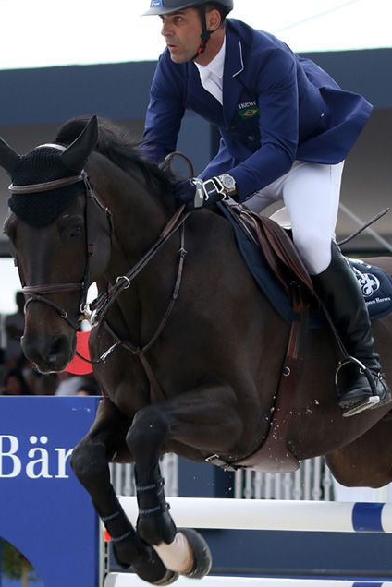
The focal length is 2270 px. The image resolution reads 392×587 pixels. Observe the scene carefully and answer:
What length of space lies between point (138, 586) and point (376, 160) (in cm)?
1235

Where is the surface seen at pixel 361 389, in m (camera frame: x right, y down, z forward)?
(0.58, 0.33, 7.93)

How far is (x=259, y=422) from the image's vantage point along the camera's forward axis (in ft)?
25.0

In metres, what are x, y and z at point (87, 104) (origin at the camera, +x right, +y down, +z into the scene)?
(-0.79, -1.37, 16.45)

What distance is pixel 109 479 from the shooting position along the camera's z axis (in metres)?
7.38

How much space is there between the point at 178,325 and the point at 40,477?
102 inches

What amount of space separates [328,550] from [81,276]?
29.6 feet

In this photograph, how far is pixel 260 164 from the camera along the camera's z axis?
7.58 m

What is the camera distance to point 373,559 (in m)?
15.2

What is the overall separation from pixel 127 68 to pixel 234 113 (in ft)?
28.4

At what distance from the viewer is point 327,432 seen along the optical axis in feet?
27.1

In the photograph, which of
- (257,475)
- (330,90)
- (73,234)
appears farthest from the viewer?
(257,475)

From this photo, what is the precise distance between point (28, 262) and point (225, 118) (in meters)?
1.67

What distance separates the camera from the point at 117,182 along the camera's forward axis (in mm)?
7264

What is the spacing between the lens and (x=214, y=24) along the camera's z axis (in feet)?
24.9

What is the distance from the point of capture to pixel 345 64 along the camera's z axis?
52.5ft

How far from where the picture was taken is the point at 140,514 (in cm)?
689

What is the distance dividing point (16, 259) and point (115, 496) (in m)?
1.00

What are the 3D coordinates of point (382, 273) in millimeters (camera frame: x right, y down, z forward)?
(730, -78, 8901)

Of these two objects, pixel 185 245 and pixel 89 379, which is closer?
pixel 185 245

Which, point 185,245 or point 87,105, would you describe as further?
point 87,105

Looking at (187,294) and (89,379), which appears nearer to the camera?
(187,294)

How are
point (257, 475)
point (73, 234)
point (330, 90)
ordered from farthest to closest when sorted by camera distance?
point (257, 475) > point (330, 90) > point (73, 234)
